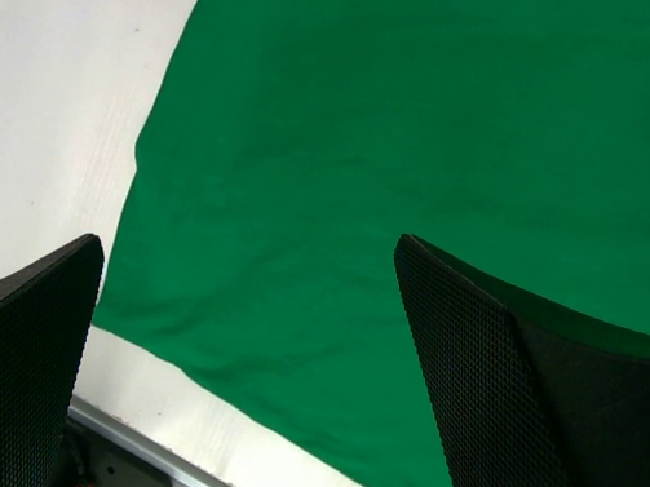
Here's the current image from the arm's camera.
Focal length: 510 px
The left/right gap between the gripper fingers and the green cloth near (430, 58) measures 110 mm to the right.
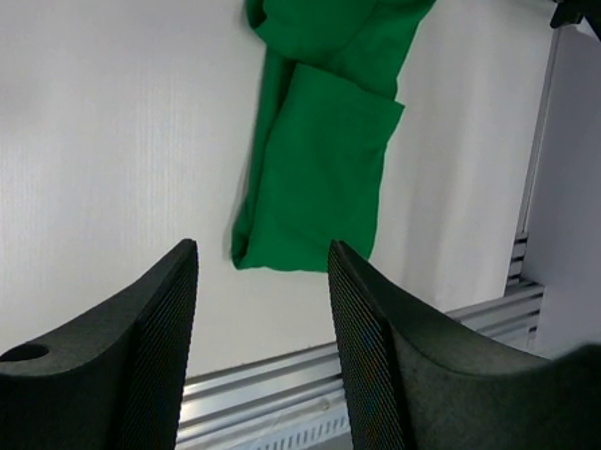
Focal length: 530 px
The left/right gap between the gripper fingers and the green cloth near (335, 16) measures 64 mm to the right.
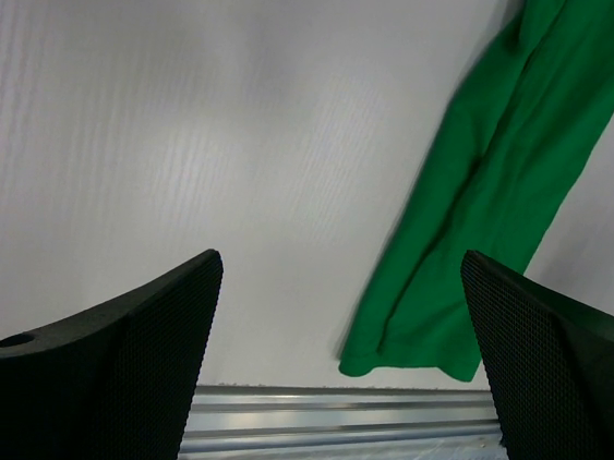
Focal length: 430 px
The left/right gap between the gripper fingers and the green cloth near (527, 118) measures 136 mm to the right.
